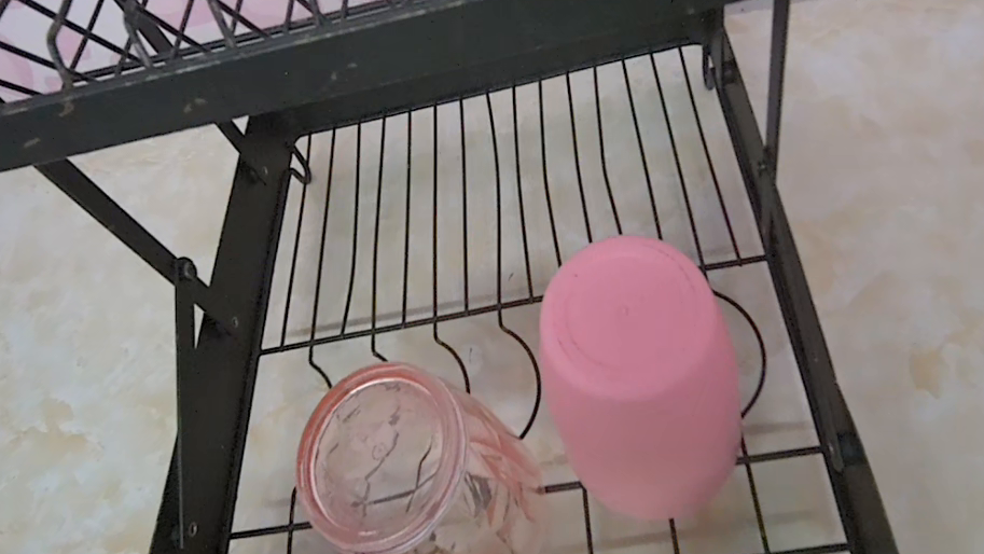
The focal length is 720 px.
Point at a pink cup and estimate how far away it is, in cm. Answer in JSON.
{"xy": [636, 345], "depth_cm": 23.6}
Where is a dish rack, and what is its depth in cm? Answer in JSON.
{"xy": [370, 67], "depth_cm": 17.3}
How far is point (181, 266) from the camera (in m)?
0.33
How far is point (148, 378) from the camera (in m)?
0.44
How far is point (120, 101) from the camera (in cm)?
18.0
